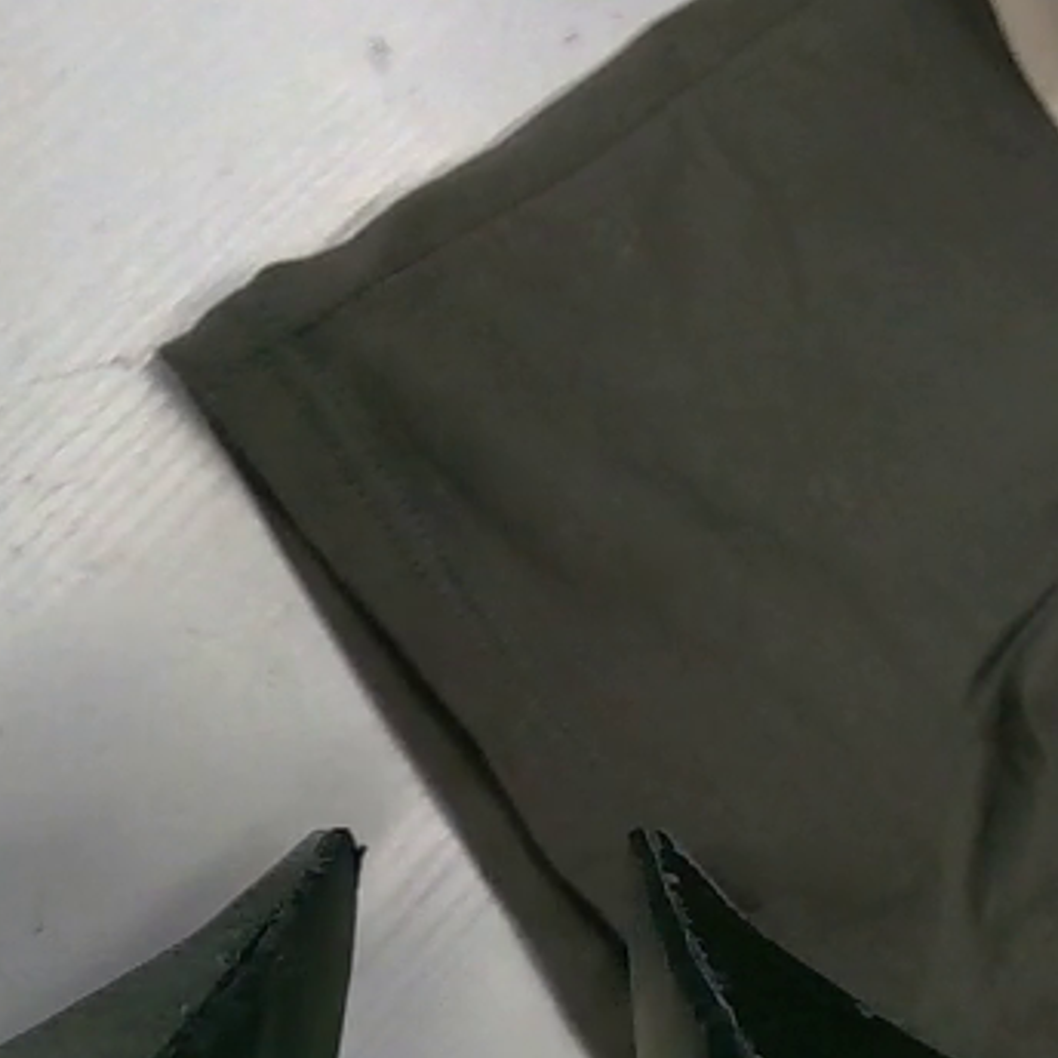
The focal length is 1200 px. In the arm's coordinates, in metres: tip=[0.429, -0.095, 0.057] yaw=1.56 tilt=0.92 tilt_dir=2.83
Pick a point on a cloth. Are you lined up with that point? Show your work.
Cloth: at (776, 459)
Going straight down, the gripper lands at: (400, 811)
Error right in the picture ≈ 0.069 m
Error up in the picture ≈ 0.061 m
Picture right, in the arm's axes = (cos(yaw), sin(yaw)) = (cos(1.56), sin(1.56)) = (0.011, 1.000)
Picture up, in the arm's axes = (-sin(yaw), cos(yaw)) = (-1.000, 0.011)
Move = error right × picture right + error up × picture up = 0.069 × (0.011, 1.000) + 0.061 × (-1.000, 0.011) = (-0.060, 0.070) m
Target = tip + move = (0.429, -0.095) + (-0.060, 0.070) = (0.369, -0.025) m
Distance to move = √((-0.060)² + 0.070²) = 0.092 m
Lined up (within 0.02 m)? 0.092 ≥ 0.02, so no
